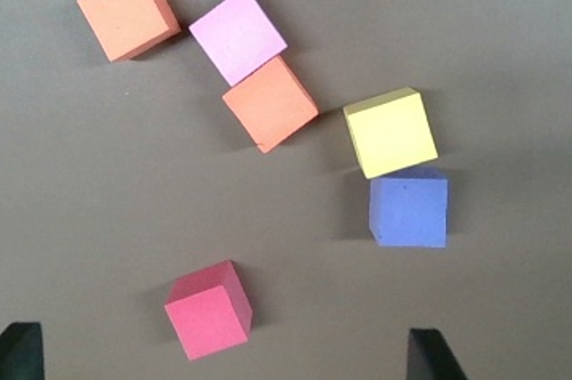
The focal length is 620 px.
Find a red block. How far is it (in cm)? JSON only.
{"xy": [208, 310], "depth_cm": 56.6}
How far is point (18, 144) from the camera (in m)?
0.608
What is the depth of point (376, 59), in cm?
58.5
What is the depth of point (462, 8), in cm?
57.5
